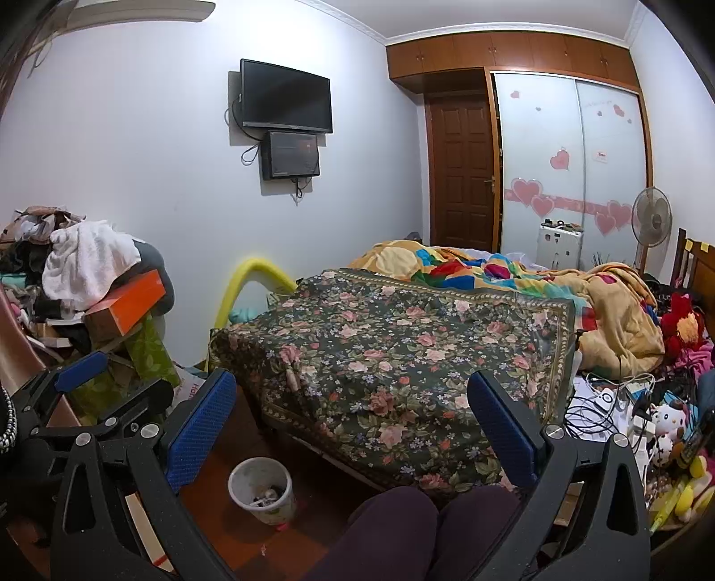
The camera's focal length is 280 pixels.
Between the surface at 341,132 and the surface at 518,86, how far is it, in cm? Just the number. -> 161.6
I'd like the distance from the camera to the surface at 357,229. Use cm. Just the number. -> 218.4
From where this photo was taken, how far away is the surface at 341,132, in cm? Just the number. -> 180.0
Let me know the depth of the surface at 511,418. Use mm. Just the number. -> 88
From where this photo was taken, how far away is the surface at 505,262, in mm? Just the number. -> 1185
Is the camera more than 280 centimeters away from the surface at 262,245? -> no
